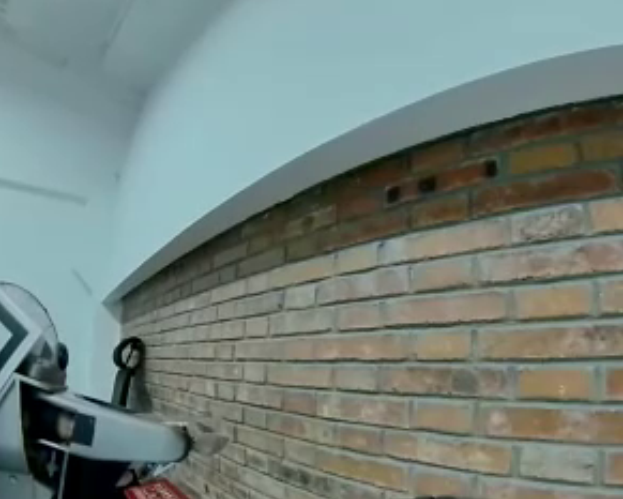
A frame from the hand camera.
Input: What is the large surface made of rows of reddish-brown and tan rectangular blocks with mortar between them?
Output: It is a brick wall.
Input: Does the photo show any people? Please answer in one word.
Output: No
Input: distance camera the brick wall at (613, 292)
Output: around 28.3 centimeters
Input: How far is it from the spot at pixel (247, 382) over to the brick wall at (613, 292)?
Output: around 84.2 centimeters
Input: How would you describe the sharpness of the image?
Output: The image is somewhat soft and lacks fine detail.
